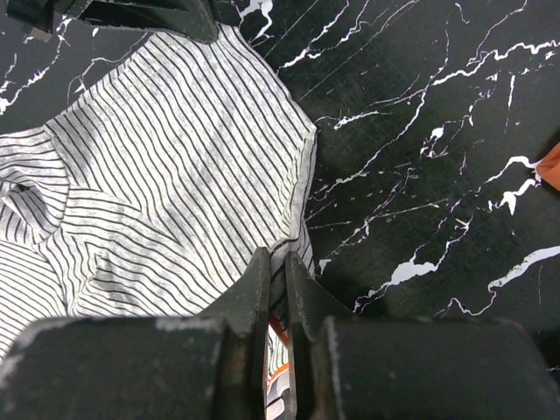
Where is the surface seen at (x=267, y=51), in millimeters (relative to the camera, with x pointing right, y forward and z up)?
(-10, 215, 102)

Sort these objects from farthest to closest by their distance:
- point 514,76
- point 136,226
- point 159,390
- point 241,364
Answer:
point 136,226
point 514,76
point 241,364
point 159,390

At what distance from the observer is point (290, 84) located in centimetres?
21.4

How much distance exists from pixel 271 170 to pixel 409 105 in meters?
0.091

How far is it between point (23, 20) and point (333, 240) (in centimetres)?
18.4

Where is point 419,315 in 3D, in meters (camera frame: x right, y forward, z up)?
(0.085, 0.212, -0.063)

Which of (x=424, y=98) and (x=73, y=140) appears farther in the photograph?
(x=73, y=140)

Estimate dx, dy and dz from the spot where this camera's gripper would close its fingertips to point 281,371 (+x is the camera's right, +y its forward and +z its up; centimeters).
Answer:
(0.1, 4.4, -7.0)

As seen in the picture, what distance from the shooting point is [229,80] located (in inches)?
8.23

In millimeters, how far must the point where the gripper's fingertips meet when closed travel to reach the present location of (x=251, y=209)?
69

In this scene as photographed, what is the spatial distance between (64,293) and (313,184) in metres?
0.198

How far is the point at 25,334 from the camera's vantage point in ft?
0.108

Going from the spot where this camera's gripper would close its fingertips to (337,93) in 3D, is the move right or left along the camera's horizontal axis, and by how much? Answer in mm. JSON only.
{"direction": "right", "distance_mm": 35}

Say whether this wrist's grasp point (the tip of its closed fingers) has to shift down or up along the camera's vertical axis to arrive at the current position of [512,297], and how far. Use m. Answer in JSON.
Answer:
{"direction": "down", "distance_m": 0.031}

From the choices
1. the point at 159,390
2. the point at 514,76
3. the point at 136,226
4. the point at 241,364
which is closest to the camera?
the point at 159,390

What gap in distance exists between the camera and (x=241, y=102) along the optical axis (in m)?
0.211

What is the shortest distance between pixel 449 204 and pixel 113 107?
0.224m

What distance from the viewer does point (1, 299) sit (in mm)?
255

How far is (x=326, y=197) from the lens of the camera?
216 millimetres

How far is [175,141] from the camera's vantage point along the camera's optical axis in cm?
21.6

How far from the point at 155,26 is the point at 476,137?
0.187 meters

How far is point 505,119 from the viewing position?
193 millimetres

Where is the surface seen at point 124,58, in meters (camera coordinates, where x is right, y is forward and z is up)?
(-0.109, 0.233, 0.107)

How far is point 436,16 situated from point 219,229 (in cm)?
18.0

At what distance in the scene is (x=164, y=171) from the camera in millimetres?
221

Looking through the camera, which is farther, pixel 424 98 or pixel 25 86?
pixel 25 86

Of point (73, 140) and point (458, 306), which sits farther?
point (73, 140)
